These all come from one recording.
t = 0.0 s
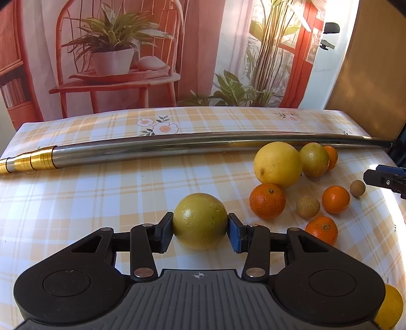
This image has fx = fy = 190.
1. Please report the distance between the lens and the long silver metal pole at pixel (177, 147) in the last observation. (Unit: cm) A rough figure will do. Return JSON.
{"estimate_cm": 22}
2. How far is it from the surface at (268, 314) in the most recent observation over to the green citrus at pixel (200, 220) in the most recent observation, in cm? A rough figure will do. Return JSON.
{"estimate_cm": 9}
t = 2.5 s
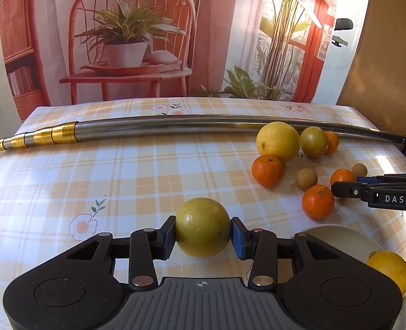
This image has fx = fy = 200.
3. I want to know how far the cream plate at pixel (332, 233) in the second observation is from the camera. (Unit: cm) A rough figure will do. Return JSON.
{"estimate_cm": 16}
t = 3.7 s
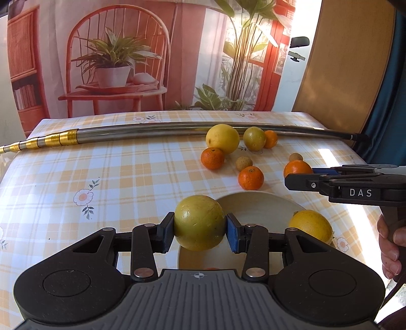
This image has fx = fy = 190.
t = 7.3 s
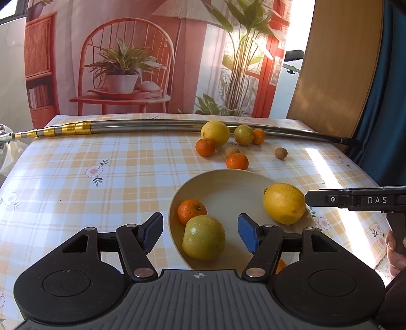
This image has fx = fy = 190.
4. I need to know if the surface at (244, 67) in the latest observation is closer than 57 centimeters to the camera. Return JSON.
{"estimate": false}
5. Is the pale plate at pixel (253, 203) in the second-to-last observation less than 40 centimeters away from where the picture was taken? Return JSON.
{"estimate": true}
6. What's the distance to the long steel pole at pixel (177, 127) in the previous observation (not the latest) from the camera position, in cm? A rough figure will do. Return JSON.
{"estimate_cm": 36}
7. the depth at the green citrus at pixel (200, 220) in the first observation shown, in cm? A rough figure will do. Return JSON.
{"estimate_cm": 12}
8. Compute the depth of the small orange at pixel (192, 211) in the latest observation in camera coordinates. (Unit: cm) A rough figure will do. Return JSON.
{"estimate_cm": 21}
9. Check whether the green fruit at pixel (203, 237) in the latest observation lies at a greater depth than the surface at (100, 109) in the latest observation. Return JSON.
{"estimate": false}
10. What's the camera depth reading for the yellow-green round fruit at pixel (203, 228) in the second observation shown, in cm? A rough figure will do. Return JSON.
{"estimate_cm": 12}
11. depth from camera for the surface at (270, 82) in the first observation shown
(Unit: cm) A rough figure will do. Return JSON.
{"estimate_cm": 61}
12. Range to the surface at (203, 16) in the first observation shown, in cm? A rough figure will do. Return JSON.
{"estimate_cm": 43}
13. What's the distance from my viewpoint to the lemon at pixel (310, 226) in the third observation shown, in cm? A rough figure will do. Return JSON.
{"estimate_cm": 18}
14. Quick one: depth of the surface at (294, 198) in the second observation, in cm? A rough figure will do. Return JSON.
{"estimate_cm": 22}
